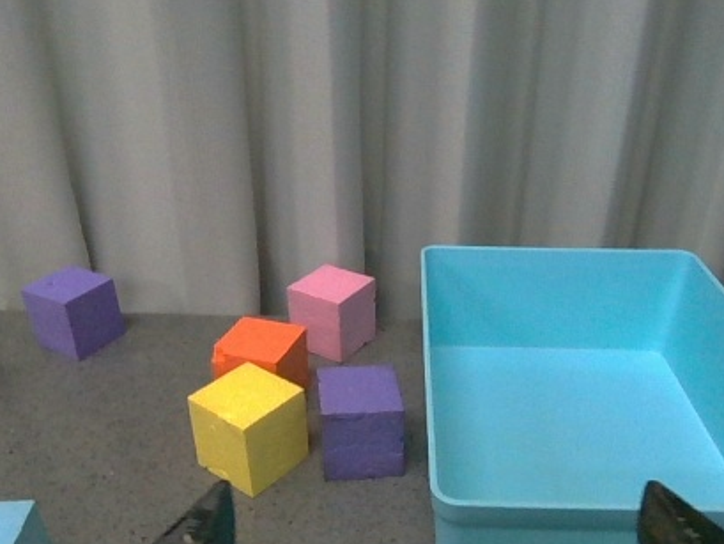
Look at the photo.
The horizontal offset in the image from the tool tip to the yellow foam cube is 3 in to the left.
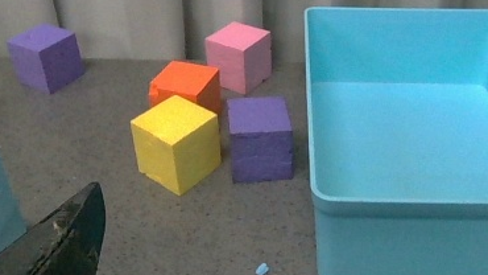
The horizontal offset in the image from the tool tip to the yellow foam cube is 4 in to the left.
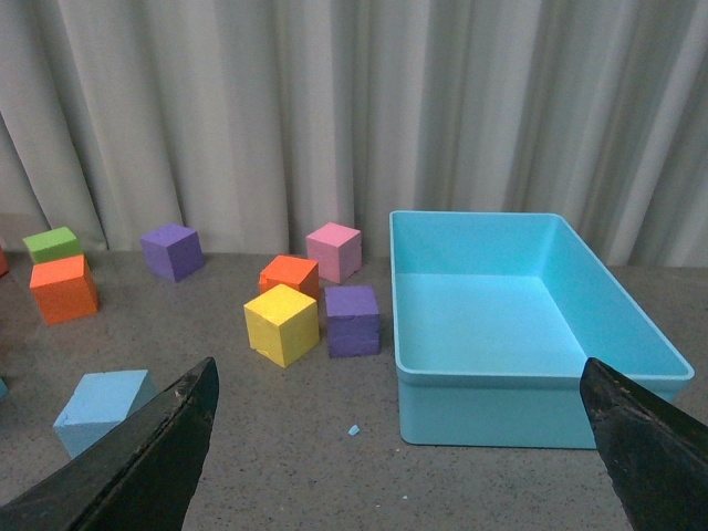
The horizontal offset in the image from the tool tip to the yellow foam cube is 3 in to the left.
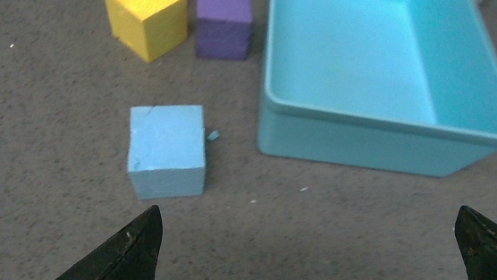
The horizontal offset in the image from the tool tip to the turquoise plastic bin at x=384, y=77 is 5 in to the right.
